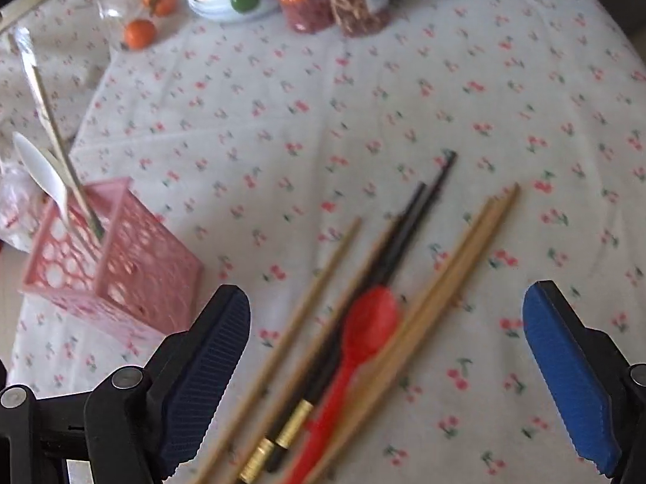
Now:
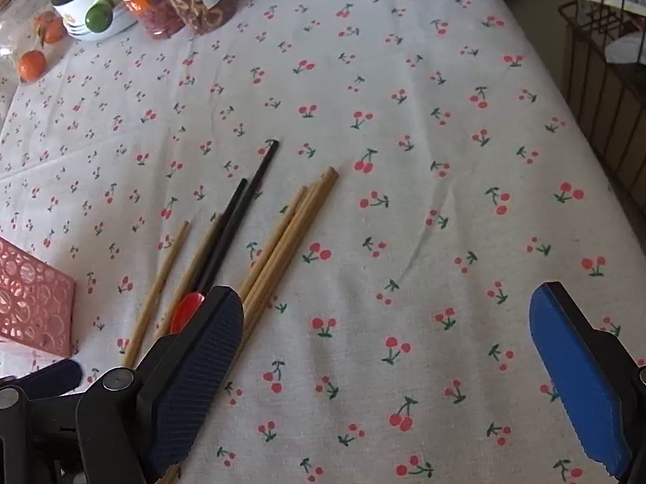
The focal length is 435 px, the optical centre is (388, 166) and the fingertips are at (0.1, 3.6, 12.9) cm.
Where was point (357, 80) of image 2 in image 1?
[528, 109]
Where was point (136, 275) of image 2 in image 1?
[290, 265]
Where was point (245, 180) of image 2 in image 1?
[424, 184]
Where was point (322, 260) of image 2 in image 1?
[509, 266]
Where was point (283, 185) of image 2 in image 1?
[465, 194]
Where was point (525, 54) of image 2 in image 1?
out of view
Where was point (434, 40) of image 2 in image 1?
[592, 84]
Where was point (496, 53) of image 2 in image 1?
[645, 104]
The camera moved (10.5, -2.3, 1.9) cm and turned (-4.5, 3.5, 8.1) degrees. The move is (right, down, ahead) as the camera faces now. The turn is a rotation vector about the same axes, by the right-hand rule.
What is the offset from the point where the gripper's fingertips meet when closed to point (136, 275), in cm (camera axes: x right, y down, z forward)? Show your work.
Same point in image 1: (290, 265)
Lens distortion: too large to triangulate
Depth by eye ≈ 26.5 cm
Right of the camera ≈ -18.0 cm
Down from the camera ≈ 7.8 cm
Offset = (right, down, depth) − fingertips = (-18.0, 7.8, 26.5) − (0.1, 3.6, 12.9) = (-18.1, 4.2, 13.6) cm
Between the fingers? no
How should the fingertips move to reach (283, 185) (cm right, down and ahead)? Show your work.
Same point in image 1: (465, 194)
Lens distortion: small
With the camera's turn undone = (465, 194) rotated by (4.5, -3.5, -8.1) degrees = (439, 151)
Disparity in x = 439 − 283 = 156 px
Pixels from centre = 439 − 388 = 51 px
Depth = (focal length × move right − pixels from centre × move ahead) / disparity = (435 × 10.5 − 51 × 1.9) / 156 = (4567.5 − 96.9) / 156 = 4470.6 / 156 = 28.7 cm
Right of the camera ≈ -7.1 cm
Down from the camera ≈ 1.2 cm
Offset = (right, down, depth) − fingertips = (-7.1, 1.2, 28.7) − (0.1, 3.6, 12.9) = (-7.2, -2.4, 15.8) cm
Between the fingers? no
